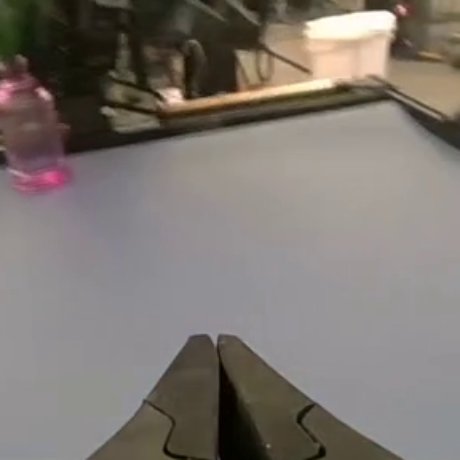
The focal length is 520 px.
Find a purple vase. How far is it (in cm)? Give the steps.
Position in the image: (23, 101)
Edge pixels: (12, 61), (45, 189)
Apparent span = sqrt((45 - 12)^2 + (189 - 61)^2) = 132 px
Physical span ≈ 12.6 cm
Distance from the camera = focal length * physical span / apparent span = 520 * 12.6 / 132 = 49.6 cm
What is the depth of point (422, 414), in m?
0.247
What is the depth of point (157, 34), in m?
0.458
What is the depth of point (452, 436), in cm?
23.4
